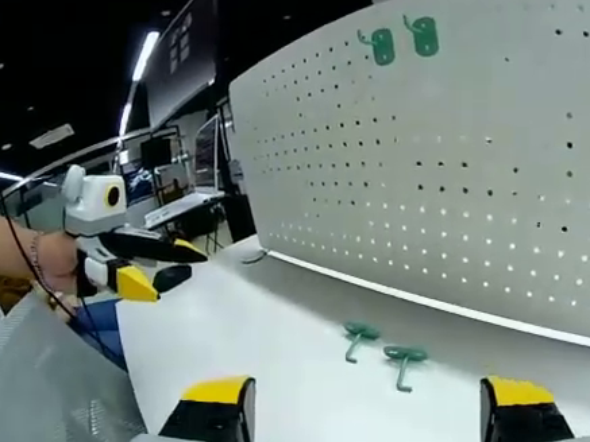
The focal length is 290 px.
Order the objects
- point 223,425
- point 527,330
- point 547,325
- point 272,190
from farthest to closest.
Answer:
point 272,190 > point 527,330 > point 547,325 > point 223,425

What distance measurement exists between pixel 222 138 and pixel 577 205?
878mm

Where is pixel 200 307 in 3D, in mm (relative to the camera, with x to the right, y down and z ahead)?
(-166, 141, 452)

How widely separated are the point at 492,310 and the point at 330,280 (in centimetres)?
25.3

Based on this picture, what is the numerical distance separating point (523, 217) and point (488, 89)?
12.5 cm

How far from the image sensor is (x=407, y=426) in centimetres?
17.4

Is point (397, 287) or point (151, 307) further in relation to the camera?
point (151, 307)

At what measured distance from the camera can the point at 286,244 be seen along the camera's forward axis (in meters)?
0.543

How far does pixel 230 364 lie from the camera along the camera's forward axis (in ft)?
0.999

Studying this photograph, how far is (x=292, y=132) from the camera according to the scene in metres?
0.426

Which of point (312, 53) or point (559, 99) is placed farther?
point (312, 53)

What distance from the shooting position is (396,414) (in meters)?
0.189

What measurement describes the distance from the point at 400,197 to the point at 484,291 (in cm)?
14.5

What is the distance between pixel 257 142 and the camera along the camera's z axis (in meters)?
0.511

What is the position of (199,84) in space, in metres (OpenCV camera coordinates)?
(-0.282, -0.375, 0.697)

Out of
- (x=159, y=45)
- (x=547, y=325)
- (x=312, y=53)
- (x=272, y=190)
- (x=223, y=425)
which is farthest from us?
(x=159, y=45)

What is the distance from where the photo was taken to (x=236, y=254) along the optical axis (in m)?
0.663

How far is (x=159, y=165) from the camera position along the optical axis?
3.808 m

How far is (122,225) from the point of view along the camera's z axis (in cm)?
32.3

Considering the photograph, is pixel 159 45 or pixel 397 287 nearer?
pixel 397 287

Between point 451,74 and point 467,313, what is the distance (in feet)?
0.875

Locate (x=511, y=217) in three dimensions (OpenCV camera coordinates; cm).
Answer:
(19.8, -0.8, 21.0)

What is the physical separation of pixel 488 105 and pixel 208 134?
2.914 feet
